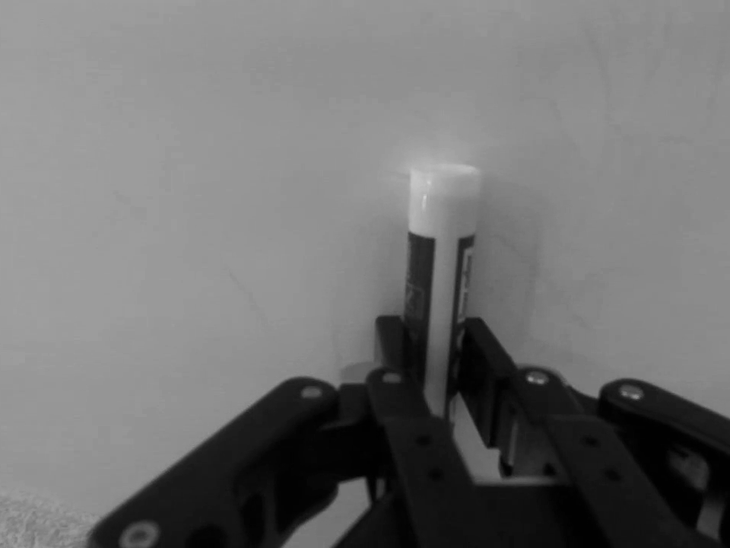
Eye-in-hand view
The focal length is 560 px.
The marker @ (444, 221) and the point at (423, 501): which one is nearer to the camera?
The point at (423, 501)
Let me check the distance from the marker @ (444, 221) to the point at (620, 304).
63 mm
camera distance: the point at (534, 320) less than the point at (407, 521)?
No
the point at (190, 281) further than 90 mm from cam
Yes
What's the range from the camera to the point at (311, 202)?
161 mm
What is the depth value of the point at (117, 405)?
183 mm
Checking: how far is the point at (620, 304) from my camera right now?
170 mm
